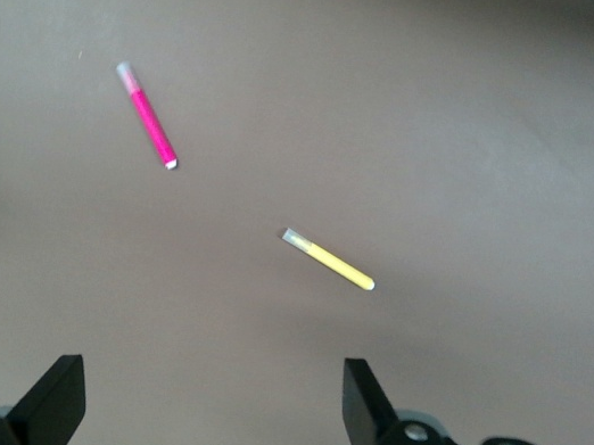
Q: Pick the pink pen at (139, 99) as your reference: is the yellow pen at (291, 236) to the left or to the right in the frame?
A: Right.
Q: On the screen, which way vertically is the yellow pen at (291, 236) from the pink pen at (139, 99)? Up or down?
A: Down.
